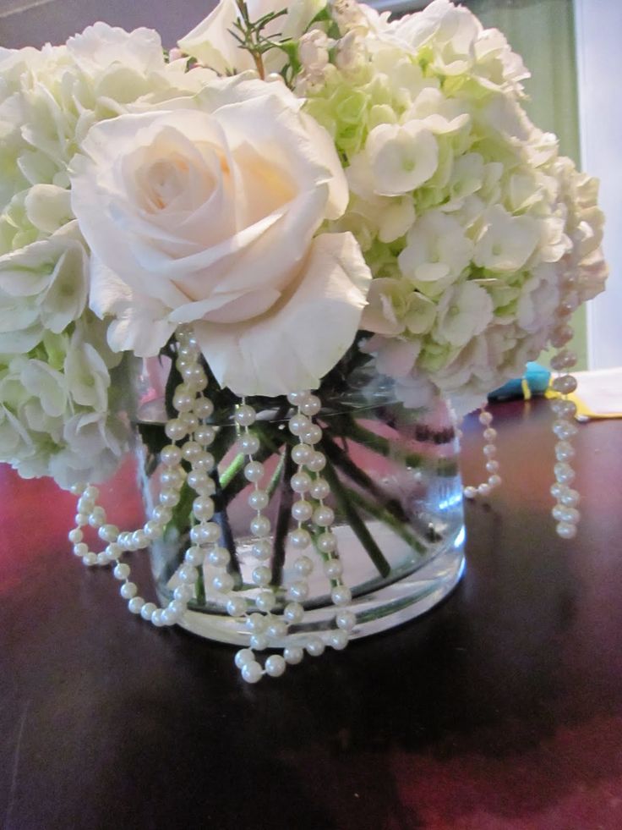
**Question:** how wide would u say the white rose near (224, 236) is
a) 0.099 meters
b) 0.021 meters
c) 0.035 meters
d) 0.059 meters
**Answer:** a

**Question:** In this image, which is closer: the rose petal near (295, 327) or the glass vase near (363, 503)?
a) the rose petal
b) the glass vase
**Answer:** a

**Question:** Estimate the glass vase near (363, 503)'s real width, not how big it looks in the image.
a) 0.198 meters
b) 0.086 meters
c) 0.131 meters
**Answer:** c

**Question:** Check the length of the rose petal near (295, 327).
a) 0.058 meters
b) 0.105 meters
**Answer:** a

